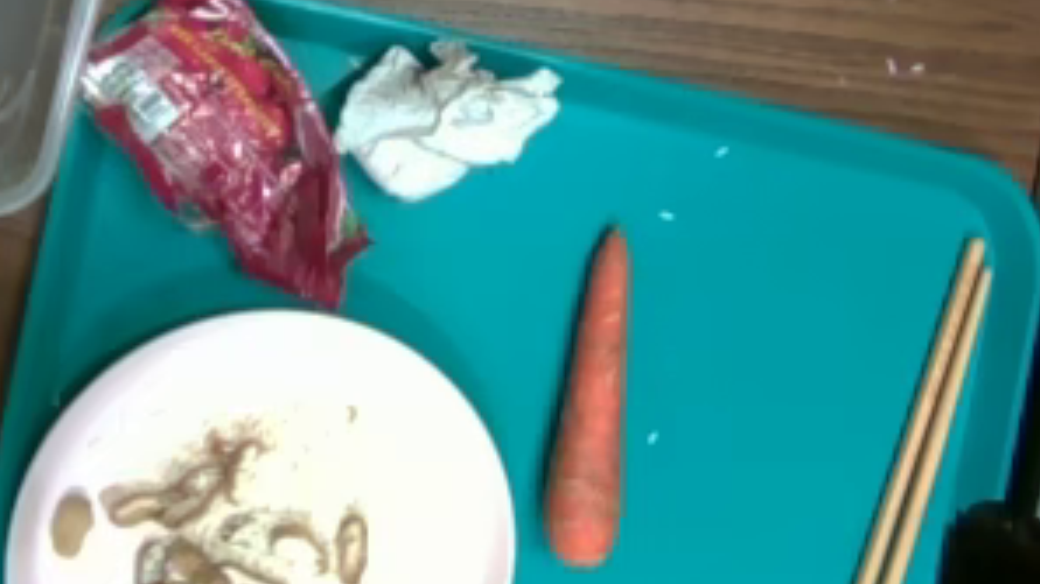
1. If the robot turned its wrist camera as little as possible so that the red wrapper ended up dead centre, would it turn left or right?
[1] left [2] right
[1] left
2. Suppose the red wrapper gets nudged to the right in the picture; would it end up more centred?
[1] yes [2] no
[1] yes
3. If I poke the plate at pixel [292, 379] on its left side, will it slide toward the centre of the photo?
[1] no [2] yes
[2] yes
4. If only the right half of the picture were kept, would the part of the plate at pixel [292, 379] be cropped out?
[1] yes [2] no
[1] yes
